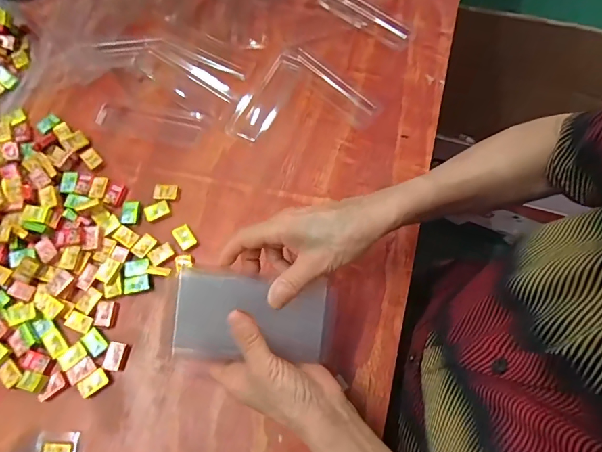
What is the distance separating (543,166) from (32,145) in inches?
20.94

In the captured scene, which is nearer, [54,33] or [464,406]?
[464,406]

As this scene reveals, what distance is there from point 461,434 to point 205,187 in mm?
344

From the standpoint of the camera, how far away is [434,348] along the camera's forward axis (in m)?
0.343

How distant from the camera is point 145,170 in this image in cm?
46.2

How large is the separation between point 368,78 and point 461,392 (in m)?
0.375

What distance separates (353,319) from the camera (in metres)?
0.386

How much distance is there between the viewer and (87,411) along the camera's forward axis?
0.362 meters

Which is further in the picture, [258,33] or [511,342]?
[258,33]

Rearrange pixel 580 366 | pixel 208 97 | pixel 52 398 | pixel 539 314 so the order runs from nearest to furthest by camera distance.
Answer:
1. pixel 580 366
2. pixel 539 314
3. pixel 52 398
4. pixel 208 97

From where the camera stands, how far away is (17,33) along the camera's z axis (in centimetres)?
52.0

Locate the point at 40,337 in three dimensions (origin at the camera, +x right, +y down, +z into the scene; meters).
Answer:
(-0.254, 0.110, 0.387)

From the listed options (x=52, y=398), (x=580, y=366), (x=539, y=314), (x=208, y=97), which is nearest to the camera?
(x=580, y=366)

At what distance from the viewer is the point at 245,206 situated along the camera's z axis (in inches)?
17.35

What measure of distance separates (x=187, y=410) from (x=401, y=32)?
0.508m

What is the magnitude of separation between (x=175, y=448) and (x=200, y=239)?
20.2cm

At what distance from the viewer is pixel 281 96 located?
0.487m

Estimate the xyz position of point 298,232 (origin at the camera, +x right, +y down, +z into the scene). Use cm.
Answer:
(-0.1, 0.5, 29.8)

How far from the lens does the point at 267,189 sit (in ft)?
1.456

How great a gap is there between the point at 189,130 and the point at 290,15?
0.676ft

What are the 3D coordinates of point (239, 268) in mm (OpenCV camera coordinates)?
(-53, 38, 346)

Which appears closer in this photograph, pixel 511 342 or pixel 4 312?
pixel 511 342

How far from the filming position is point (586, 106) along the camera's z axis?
1059 mm
